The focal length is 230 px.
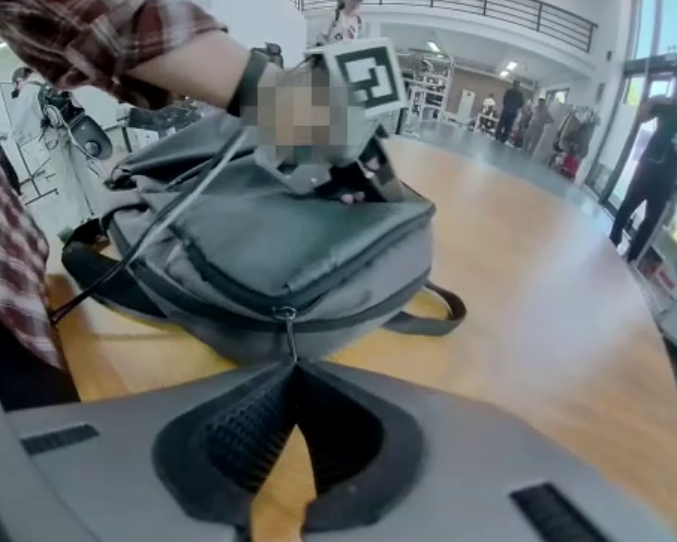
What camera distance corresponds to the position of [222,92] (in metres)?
0.153

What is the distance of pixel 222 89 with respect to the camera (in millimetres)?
151

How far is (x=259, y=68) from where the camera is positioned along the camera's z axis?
0.154 metres

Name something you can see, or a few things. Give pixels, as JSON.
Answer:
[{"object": "bag", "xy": [280, 229]}]

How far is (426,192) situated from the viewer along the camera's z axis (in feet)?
1.432
